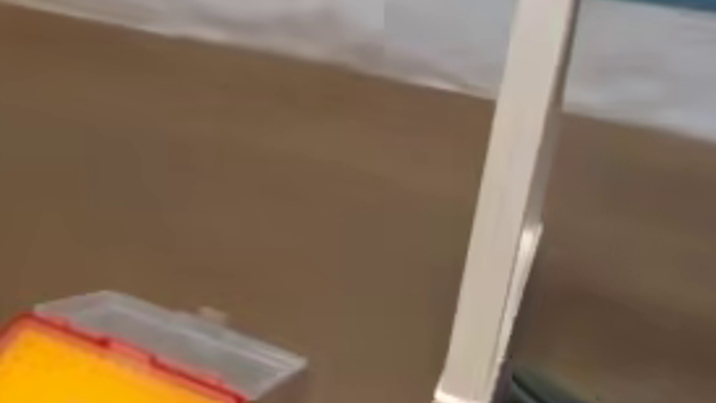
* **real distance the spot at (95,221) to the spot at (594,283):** 312 millimeters
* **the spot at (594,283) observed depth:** 548 millimeters
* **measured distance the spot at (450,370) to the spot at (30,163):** 346 millimeters
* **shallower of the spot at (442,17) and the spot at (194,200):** the spot at (194,200)
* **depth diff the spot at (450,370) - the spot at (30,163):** -163 millimeters
